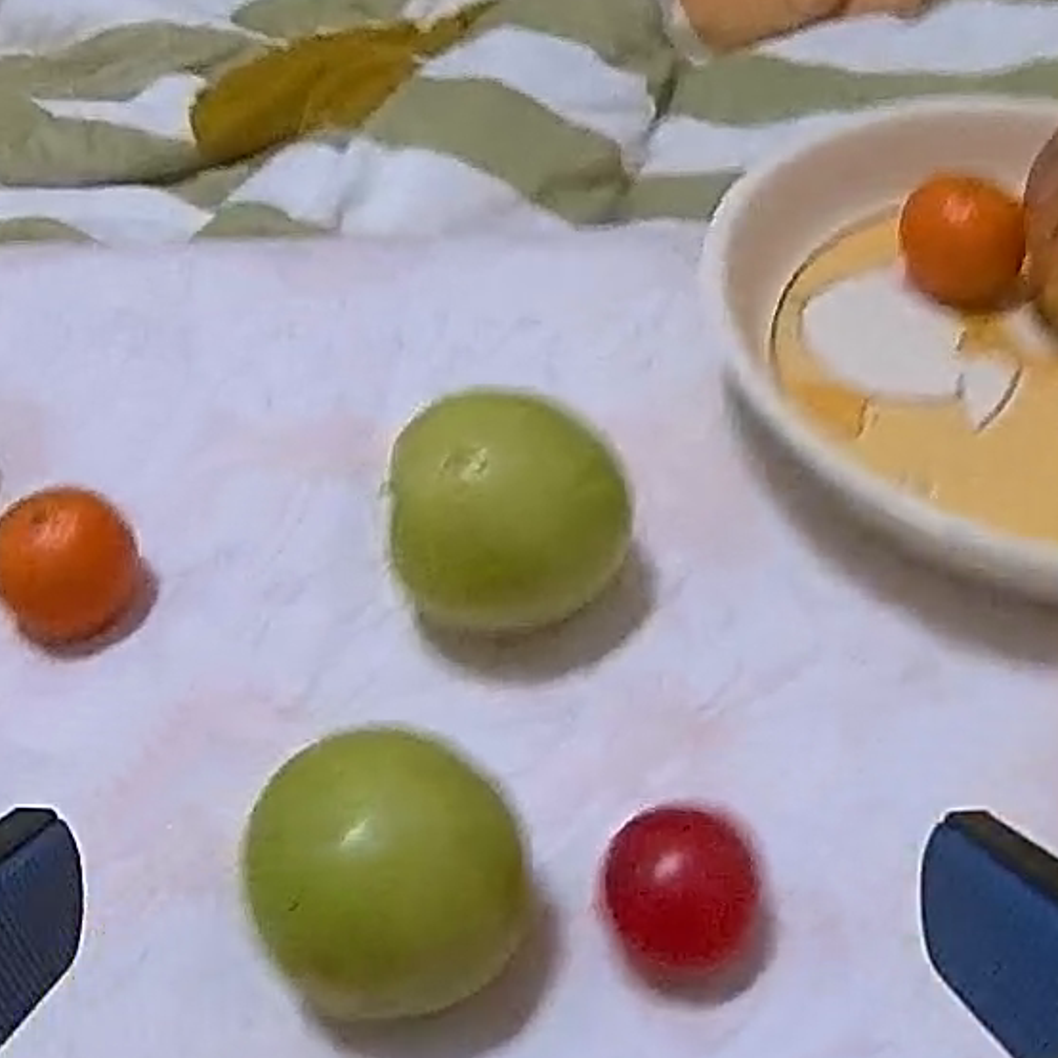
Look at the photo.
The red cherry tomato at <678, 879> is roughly 30 millimetres across.
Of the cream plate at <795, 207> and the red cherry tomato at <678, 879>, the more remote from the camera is the cream plate.
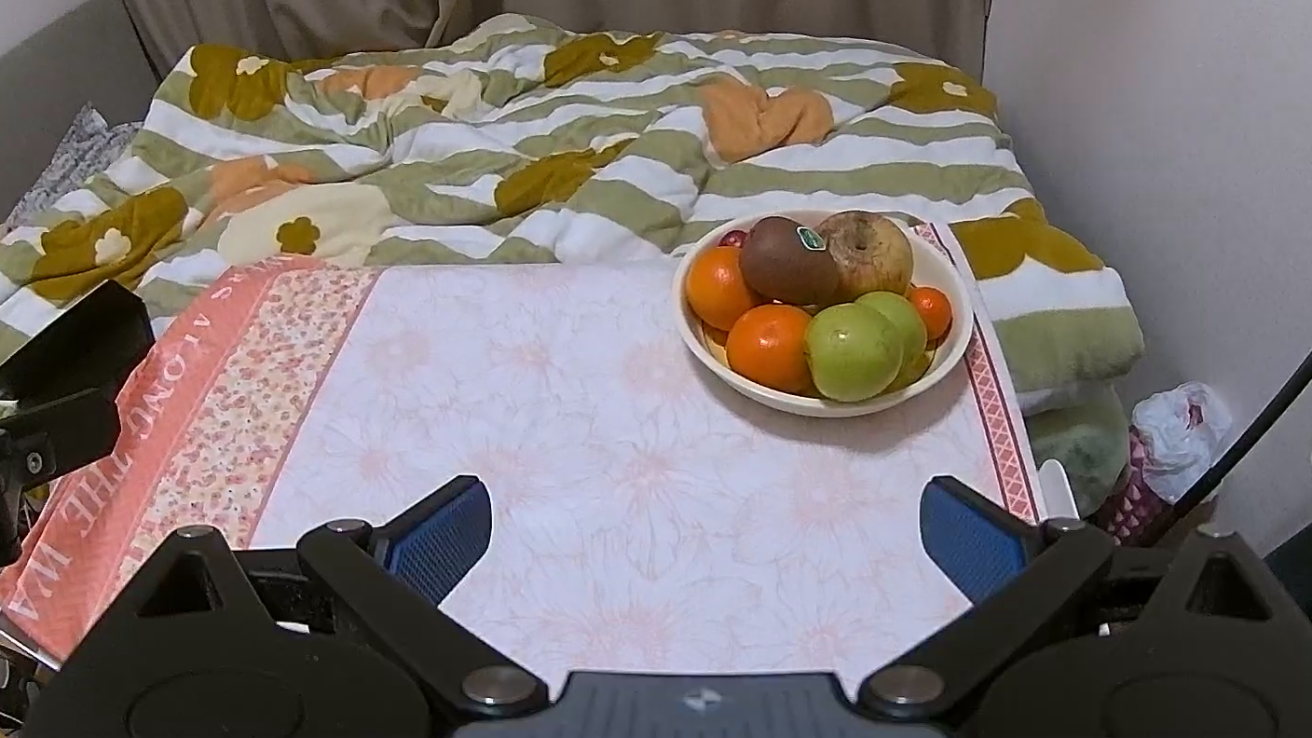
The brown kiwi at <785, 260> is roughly 64 millimetres across.
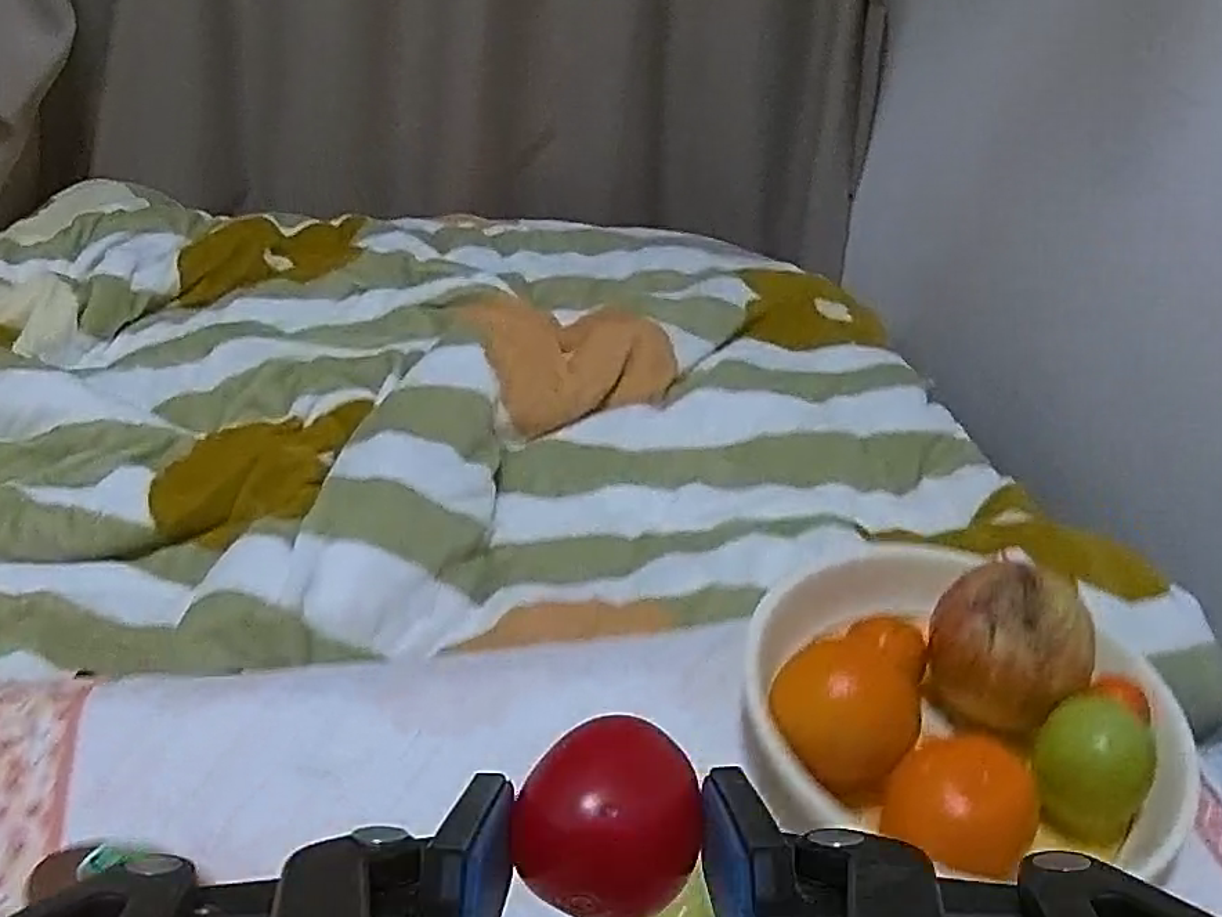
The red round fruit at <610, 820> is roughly 27 millimetres across.
